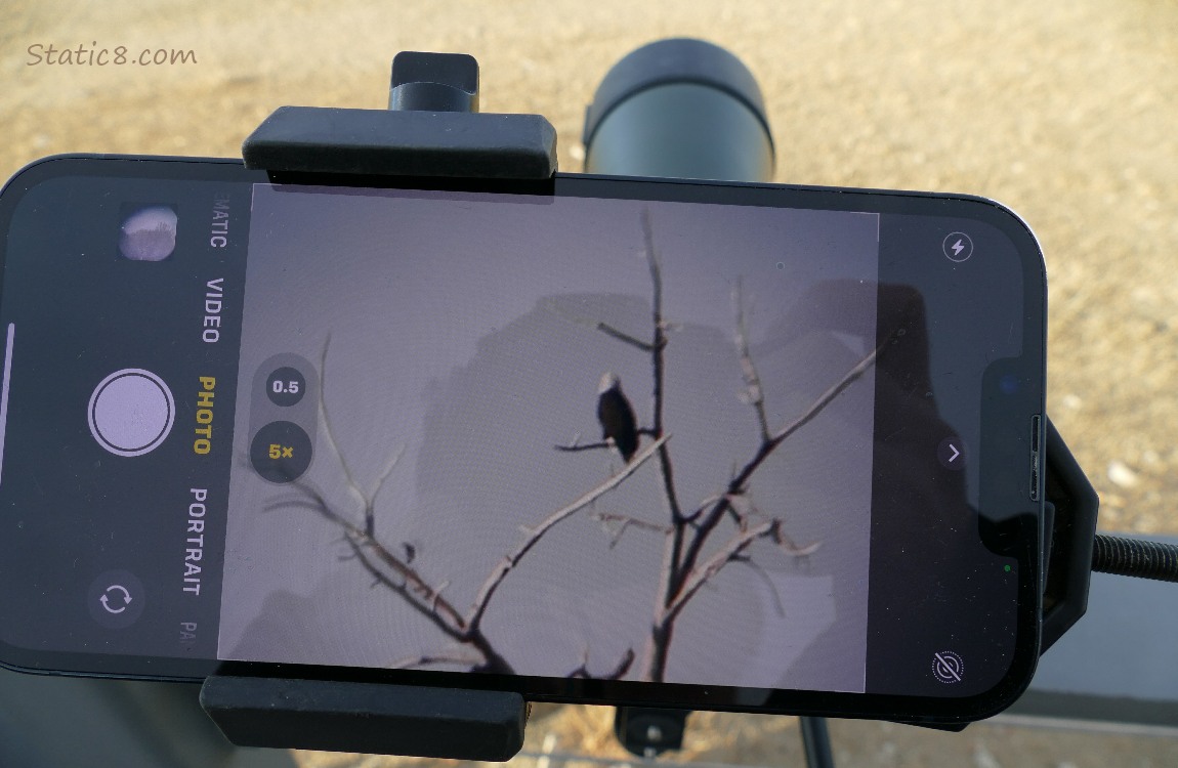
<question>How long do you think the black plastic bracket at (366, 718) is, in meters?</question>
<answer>approx. 0.045 meters</answer>
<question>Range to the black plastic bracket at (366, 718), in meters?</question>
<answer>approx. 0.165 meters</answer>
